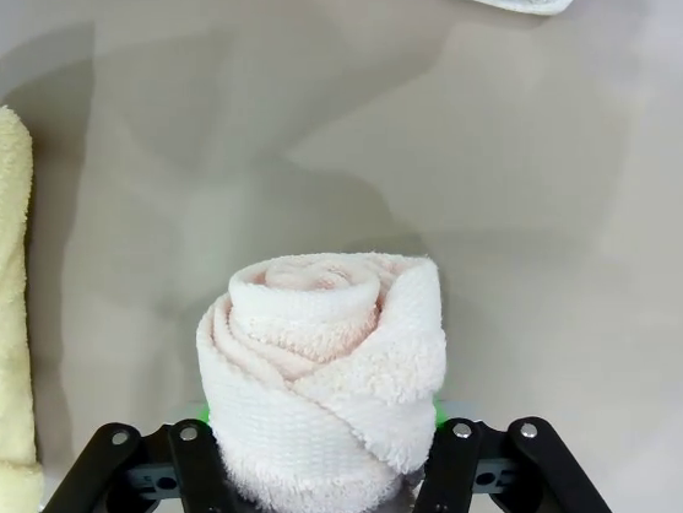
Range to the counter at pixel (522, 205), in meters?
0.143 meters
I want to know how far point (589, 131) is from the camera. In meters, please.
0.135 meters
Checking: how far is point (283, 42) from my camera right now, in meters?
0.140 meters
